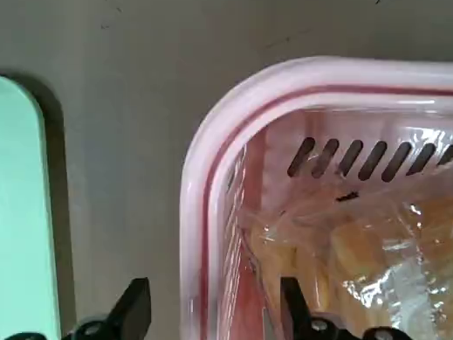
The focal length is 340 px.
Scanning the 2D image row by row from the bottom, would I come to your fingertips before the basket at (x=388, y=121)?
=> yes
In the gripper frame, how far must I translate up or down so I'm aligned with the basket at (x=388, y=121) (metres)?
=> 0.079 m up
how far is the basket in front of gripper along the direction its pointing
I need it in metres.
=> 0.102 m
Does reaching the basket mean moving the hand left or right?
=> right
